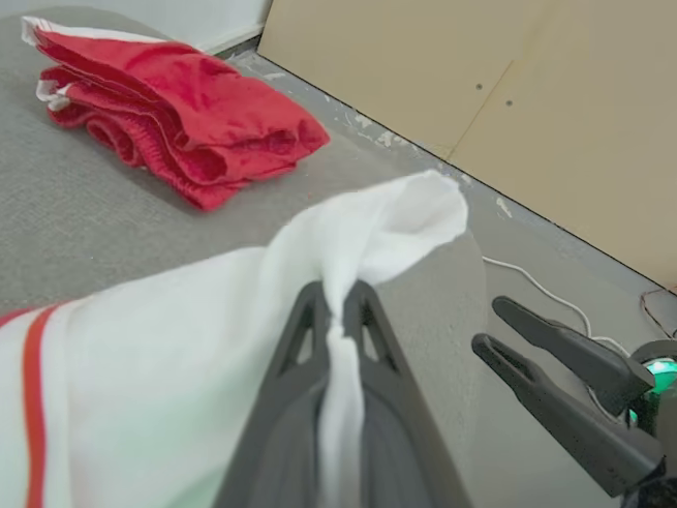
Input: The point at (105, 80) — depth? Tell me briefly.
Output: The point at (105, 80) is at a depth of 13.2 in.
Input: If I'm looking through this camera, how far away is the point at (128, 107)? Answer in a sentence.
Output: The point at (128, 107) appears at a camera distance of 13.3 in.
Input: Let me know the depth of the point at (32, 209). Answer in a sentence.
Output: The point at (32, 209) has a depth from the camera of 11.7 in.
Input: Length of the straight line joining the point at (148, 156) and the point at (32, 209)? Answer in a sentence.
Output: The estimated distance from the point at (32, 209) to the point at (148, 156) is 3.0 in.
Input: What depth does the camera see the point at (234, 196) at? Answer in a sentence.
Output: Relative to the camera, the point at (234, 196) sits at a depth of 15.1 in.
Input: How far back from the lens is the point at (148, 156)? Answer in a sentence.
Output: From where the picture was taken, the point at (148, 156) is about 13.1 in away.
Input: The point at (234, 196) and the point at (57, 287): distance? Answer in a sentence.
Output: The actual distance between the point at (234, 196) and the point at (57, 287) is close to 5.9 in.
